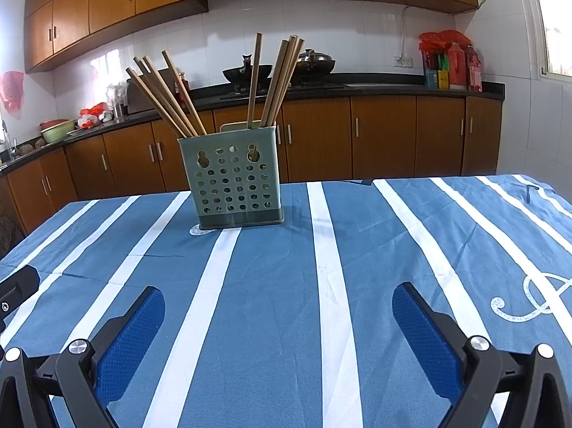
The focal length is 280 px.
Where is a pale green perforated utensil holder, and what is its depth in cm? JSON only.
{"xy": [231, 165], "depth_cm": 36.0}
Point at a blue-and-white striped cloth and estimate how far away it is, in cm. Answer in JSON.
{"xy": [278, 378], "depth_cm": 18.1}
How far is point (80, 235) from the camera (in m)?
0.412
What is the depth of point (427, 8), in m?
1.516
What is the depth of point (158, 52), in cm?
171.1
